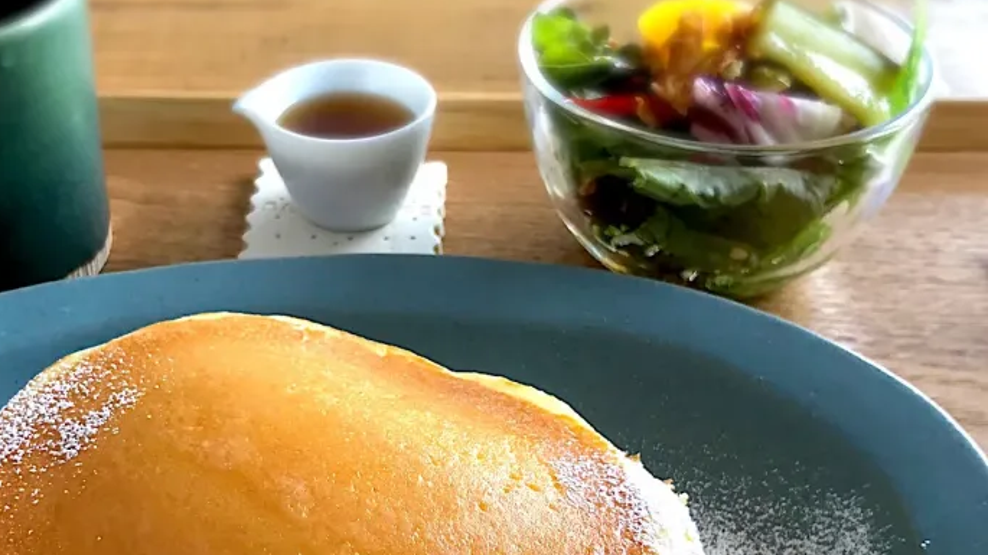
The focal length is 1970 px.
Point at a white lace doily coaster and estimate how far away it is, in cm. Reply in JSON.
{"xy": [320, 242], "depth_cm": 54.9}
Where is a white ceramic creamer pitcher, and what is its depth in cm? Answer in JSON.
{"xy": [345, 160], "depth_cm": 53.3}
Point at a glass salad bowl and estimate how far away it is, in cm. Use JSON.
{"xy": [720, 120], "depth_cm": 51.0}
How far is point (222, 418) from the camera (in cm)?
42.7
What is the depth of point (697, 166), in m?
0.503
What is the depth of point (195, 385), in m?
0.436
